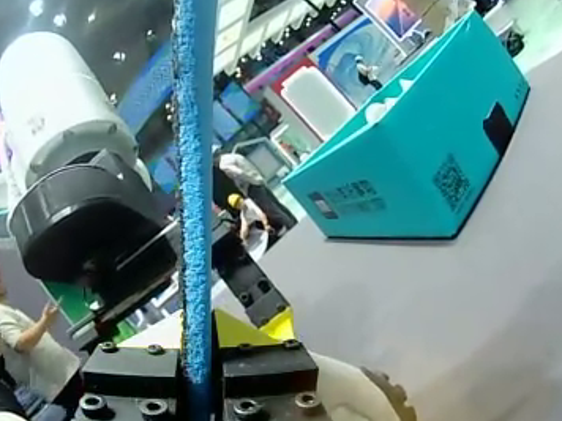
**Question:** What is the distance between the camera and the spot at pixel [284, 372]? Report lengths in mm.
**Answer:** 77 mm

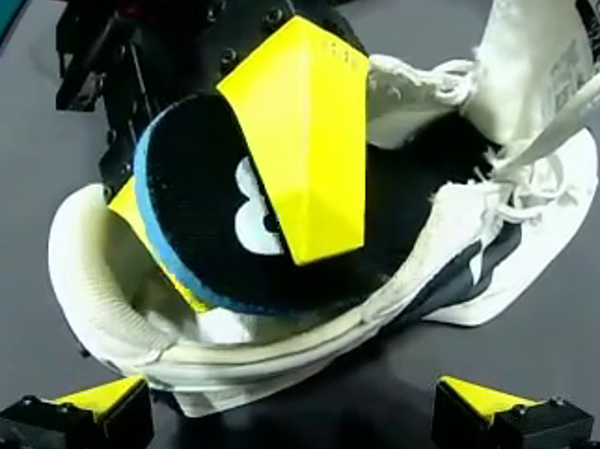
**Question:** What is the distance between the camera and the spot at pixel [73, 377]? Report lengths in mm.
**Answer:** 173 mm

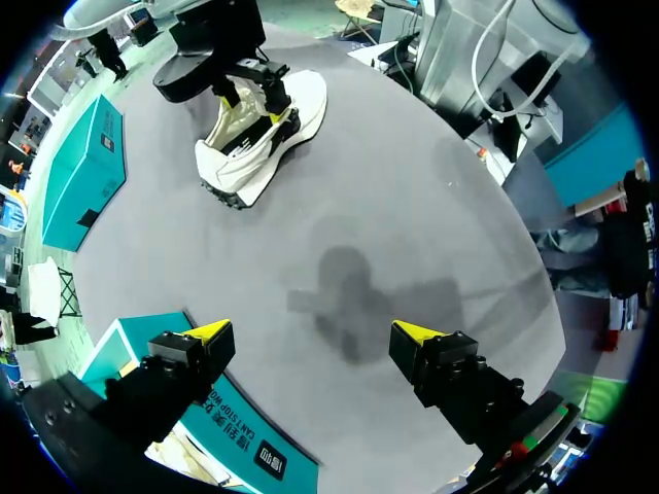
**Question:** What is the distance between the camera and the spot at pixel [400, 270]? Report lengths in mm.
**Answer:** 298 mm

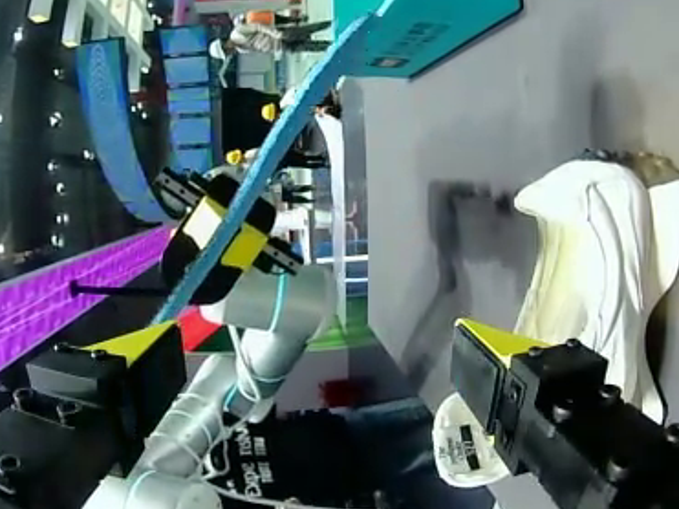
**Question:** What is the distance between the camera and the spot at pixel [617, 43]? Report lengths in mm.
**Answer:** 213 mm

